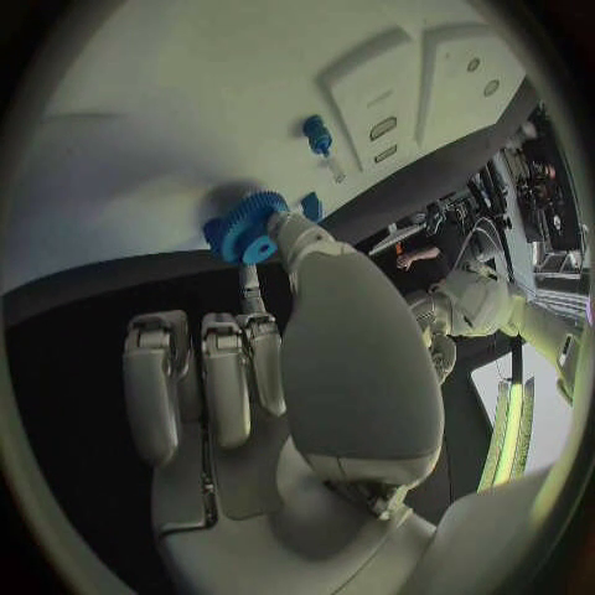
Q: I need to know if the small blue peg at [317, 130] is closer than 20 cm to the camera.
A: Yes
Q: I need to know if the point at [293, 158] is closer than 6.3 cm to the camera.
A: No
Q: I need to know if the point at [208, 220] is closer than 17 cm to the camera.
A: Yes
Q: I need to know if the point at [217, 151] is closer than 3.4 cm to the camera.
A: No
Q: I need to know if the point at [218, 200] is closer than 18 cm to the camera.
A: Yes
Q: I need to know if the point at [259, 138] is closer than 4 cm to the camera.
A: No
